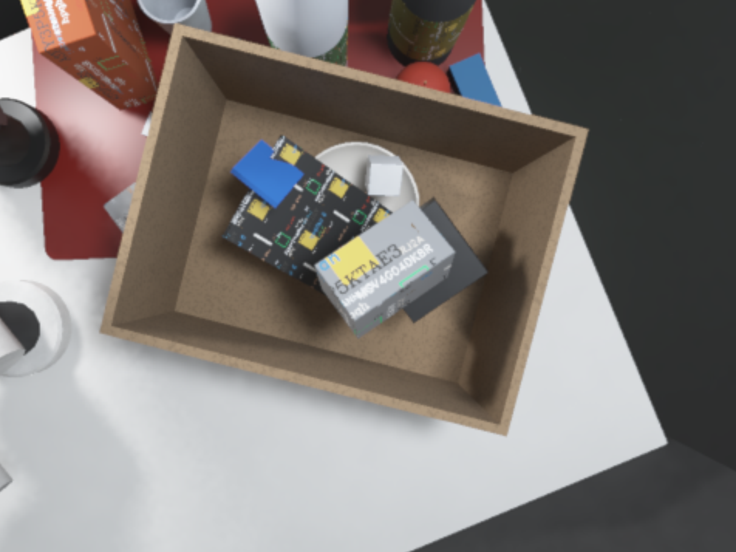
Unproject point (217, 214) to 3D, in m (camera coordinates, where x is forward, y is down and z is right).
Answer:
(0.790, -0.080, -0.196)

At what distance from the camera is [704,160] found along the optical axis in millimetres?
1696

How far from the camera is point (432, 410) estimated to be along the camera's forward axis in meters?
0.584

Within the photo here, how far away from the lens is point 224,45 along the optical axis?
574 millimetres

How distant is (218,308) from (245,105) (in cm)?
26.4

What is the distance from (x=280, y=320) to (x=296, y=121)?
0.848 feet

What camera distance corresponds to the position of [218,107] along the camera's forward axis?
0.760 metres

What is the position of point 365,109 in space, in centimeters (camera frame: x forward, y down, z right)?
(67.1, -18.1, -0.3)

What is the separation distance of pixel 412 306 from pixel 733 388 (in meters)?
1.427

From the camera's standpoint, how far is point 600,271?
168.8cm

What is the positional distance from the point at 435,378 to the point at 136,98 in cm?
51.9

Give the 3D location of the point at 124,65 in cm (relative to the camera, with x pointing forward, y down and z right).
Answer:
(66.2, -22.9, -26.5)

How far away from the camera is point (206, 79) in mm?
681

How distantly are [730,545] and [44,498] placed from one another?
793 mm

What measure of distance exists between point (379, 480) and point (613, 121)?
1287mm

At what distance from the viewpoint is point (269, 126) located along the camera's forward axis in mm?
792

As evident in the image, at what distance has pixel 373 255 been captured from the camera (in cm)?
57.0

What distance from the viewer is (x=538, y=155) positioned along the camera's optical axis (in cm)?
68.6
